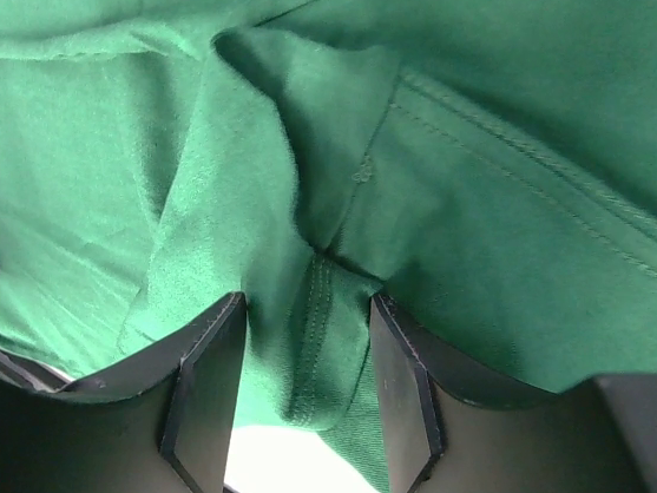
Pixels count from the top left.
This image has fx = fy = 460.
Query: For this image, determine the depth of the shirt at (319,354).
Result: about 15.5cm
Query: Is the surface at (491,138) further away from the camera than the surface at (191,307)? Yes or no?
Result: no
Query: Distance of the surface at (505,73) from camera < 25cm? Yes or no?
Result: yes
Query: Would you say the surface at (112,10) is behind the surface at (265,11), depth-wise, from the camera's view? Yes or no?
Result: yes
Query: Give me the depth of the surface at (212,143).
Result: about 13.5cm
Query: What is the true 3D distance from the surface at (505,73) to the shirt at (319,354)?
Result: about 10.0cm
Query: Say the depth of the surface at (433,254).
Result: about 13.4cm
